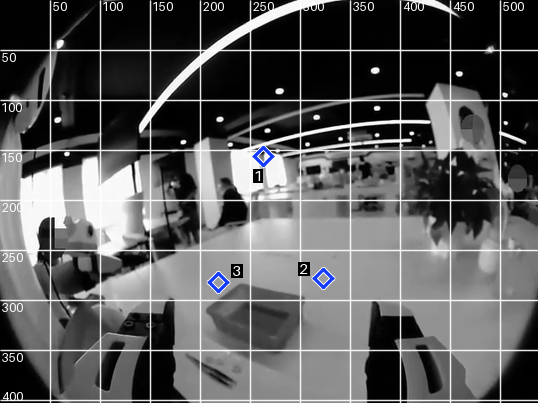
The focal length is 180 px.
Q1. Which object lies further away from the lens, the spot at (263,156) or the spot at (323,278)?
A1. The spot at (263,156) is more distant.

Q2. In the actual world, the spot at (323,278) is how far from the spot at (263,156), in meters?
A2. My estimate is 4.48 m.

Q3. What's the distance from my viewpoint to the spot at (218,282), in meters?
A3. The spot at (218,282) sits about 0.52 m away.

